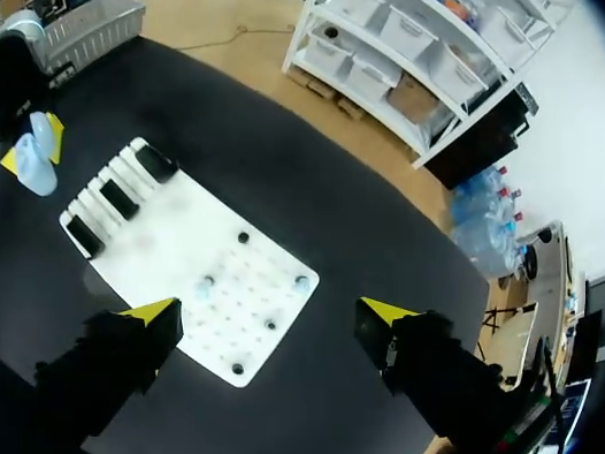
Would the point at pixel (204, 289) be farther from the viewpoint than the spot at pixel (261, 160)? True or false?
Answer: False
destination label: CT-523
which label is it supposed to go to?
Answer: CT-523
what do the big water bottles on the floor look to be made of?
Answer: clear plastic
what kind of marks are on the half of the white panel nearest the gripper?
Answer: rows of small pale dots
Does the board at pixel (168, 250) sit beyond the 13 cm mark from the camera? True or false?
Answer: True
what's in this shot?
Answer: A gripper with yellow-marked fingers over a dark table holding a flat white panel with black pieces on it, with shelving and water bottles in the background.
